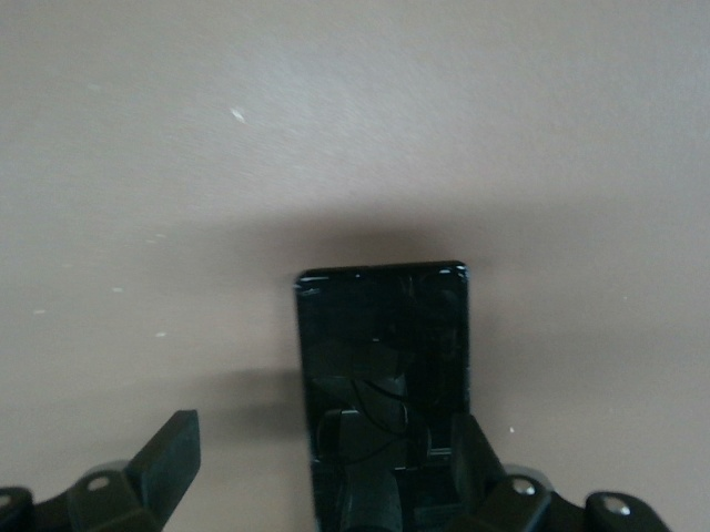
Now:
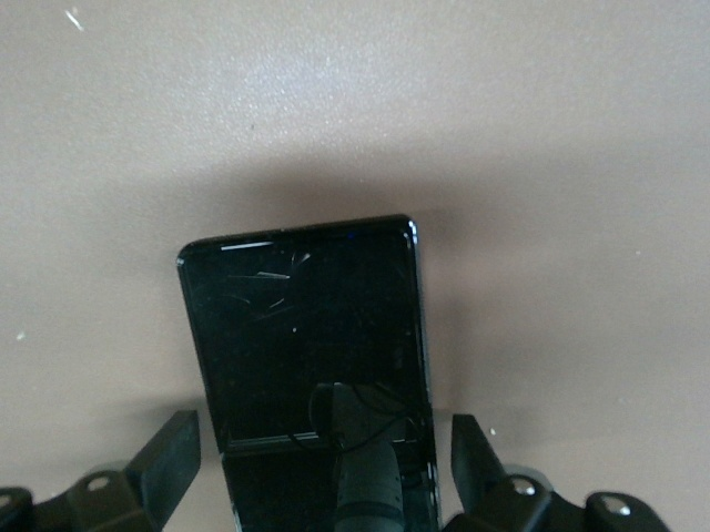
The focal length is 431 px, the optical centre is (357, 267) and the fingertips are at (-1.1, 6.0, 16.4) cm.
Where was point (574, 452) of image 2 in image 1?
[573, 452]
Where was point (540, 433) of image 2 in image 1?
[548, 433]
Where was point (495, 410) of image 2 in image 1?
[515, 410]
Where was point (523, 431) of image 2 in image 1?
[535, 430]
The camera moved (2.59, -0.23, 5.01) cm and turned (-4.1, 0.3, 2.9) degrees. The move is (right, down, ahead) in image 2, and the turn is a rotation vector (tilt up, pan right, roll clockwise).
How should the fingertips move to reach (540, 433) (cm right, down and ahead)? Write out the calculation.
Match in image 1: (548, 433)
Lens distortion: small
With the camera's turn undone = (548, 433) rotated by (4.1, -0.3, -2.9) degrees = (548, 389)
Parallax in y = 389 - 433 = -44 px
Pixels from centre = 389 - 267 = 122 px
Depth = (focal length * move down - pixels from centre * move ahead) / parallax = (431 * (-0.23) - 122 * 5.01) / (-44) = (-99.13 - 611.22) / (-44) = -710.35 / (-44) = 16.1 cm
Right of the camera = (x - centre x) * depth / focal length = (540 - 357) * 16.1 / 431 = 6.8 cm
Down from the camera = (y - centre y) * depth / focal length = (433 - 267) * 16.1 / 431 = 6.2 cm
Offset = (right, down, depth) - fingertips = (6.8, 6.2, 16.1) - (-1.1, 6.0, 16.4) = (7.9, 0.2, -0.3) cm
Is that point where the fingertips would close? no
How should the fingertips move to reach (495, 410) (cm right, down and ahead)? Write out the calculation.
Match in image 1: (515, 410)
Lens distortion: small
With the camera's turn undone = (515, 410) rotated by (4.1, -0.3, -2.9) degrees = (515, 368)
Parallax in y = 368 - 410 = -42 px
Pixels from centre = 368 - 267 = 101 px
Depth = (focal length * move down - pixels from centre * move ahead) / parallax = (431 * (-0.23) - 101 * 5.01) / (-42) = (-99.13 - 506.01) / (-42) = -605.14 / (-42) = 14.4 cm
Right of the camera = (x - centre x) * depth / focal length = (495 - 357) * 14.4 / 431 = 4.6 cm
Down from the camera = (y - centre y) * depth / focal length = (410 - 267) * 14.4 / 431 = 4.8 cm
Offset = (right, down, depth) - fingertips = (4.6, 4.8, 14.4) - (-1.1, 6.0, 16.4) = (5.7, -1.2, -2.0) cm
Is that point where the fingertips would close? no
